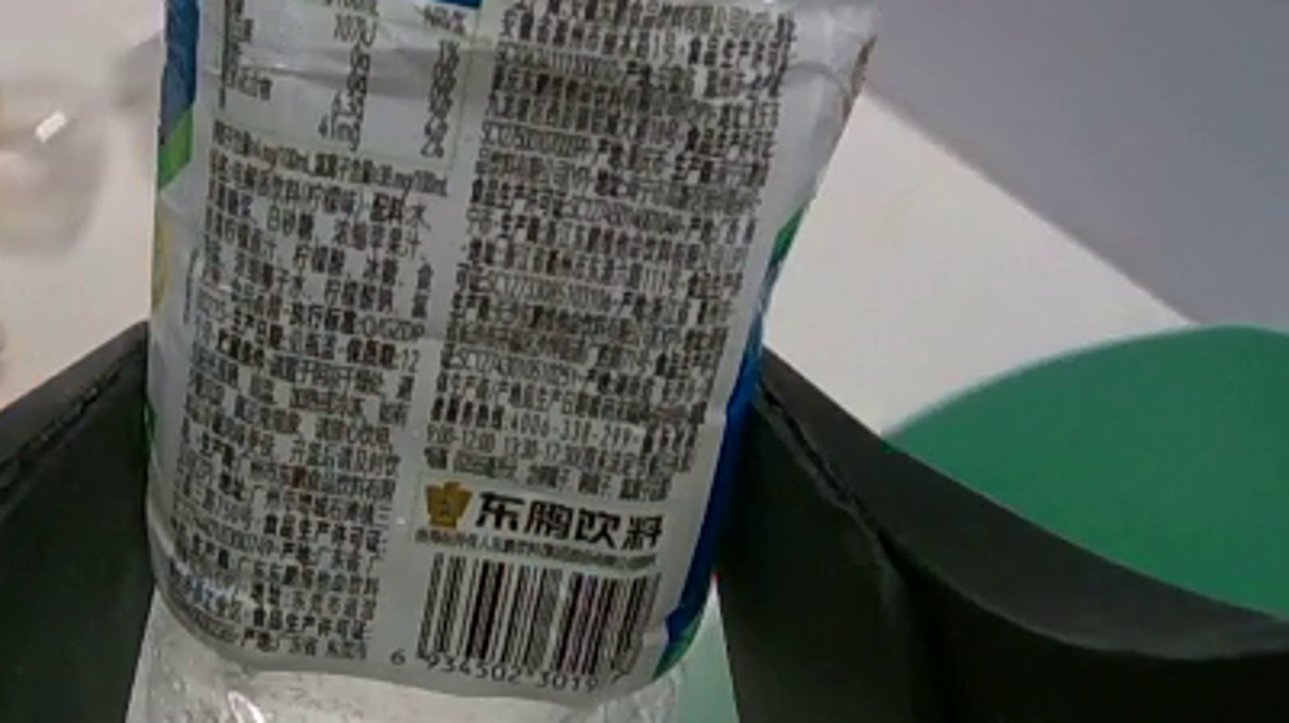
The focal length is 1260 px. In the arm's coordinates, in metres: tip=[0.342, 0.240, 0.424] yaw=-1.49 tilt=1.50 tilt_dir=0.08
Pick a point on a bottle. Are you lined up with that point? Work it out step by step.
Bottle: at (400, 541)
Where the gripper would land, going straight down: (442, 355)
Gap right in the image ~ -0.003 m
Gap up in the image ~ -0.031 m
Image right, in the arm's axes = (cos(yaw), sin(yaw)) = (cos(-1.49), sin(-1.49)) = (0.081, -0.997)
Image up, in the arm's axes = (-sin(yaw), cos(yaw)) = (0.997, 0.081)
Move = gap right * image right + gap up * image up = -0.003 * (0.081, -0.997) + (-0.031) * (0.997, 0.081) = (-0.031, 0.000) m
Target = tip + move = (0.342, 0.240) + (-0.031, 0.000) = (0.311, 0.240) m
Distance to move = sqrt((-0.031)**2 + 0.000**2) = 0.031 m
Lined up (within 0.02 m)? 0.031 >= 0.02, so no
